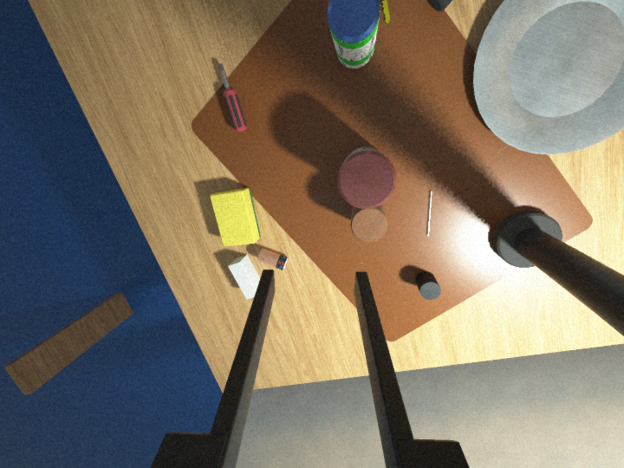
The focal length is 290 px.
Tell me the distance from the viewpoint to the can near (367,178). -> 36.1 centimeters
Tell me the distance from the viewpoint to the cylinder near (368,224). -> 41.2 centimeters
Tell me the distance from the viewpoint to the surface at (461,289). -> 50.4 centimeters
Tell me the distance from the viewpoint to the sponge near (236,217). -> 49.0 centimeters
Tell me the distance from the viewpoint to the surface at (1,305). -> 182.5 centimeters
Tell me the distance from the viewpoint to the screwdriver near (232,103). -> 44.3 centimeters
